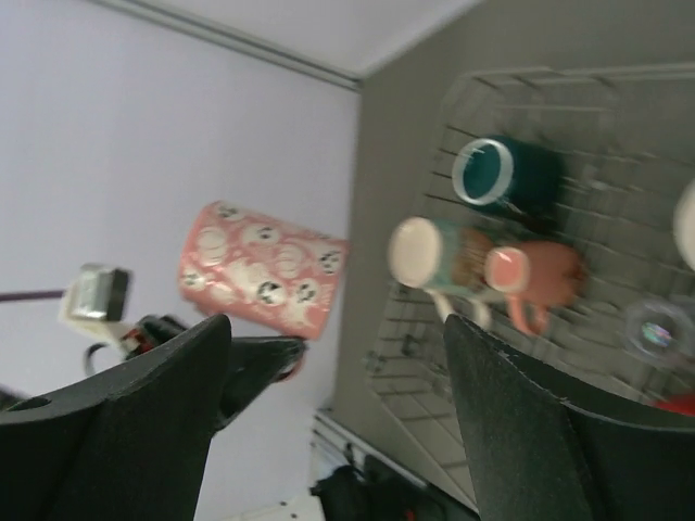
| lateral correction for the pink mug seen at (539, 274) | right: 18.7 cm |
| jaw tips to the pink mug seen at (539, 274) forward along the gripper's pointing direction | 17.1 cm |
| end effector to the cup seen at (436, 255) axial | 20.1 cm |
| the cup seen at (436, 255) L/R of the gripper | right |
